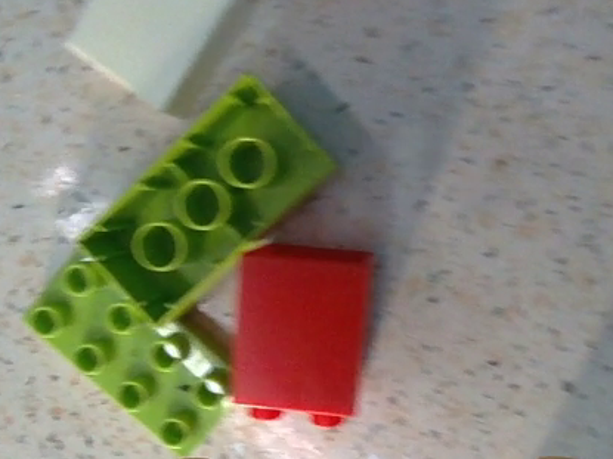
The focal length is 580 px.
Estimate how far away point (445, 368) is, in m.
0.171
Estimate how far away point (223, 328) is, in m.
0.173
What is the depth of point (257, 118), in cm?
15.1
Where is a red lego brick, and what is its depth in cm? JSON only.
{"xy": [305, 297], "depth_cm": 13.9}
